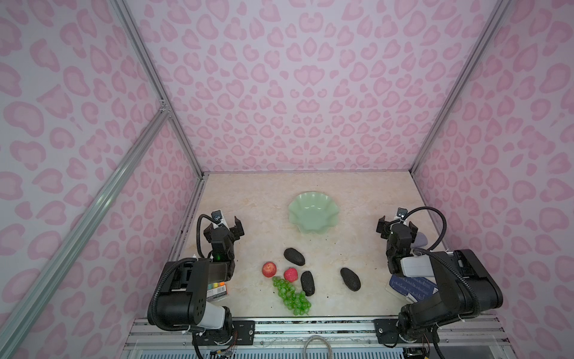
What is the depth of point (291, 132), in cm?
108.6
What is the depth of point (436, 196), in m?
1.085
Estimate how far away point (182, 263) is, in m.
0.509
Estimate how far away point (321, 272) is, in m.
0.877
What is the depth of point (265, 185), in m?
1.178
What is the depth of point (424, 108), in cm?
98.5
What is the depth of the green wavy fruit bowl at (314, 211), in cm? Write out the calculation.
Opposite edges: (288, 211), (339, 211)
Real size ≈ 22.9 cm
Size in the image = 339 − 288 = 51 px
Focal length ≈ 220 px
Distance = focal length × real size ÷ size in the image = 220 × 22.9 ÷ 51 = 98.8 cm
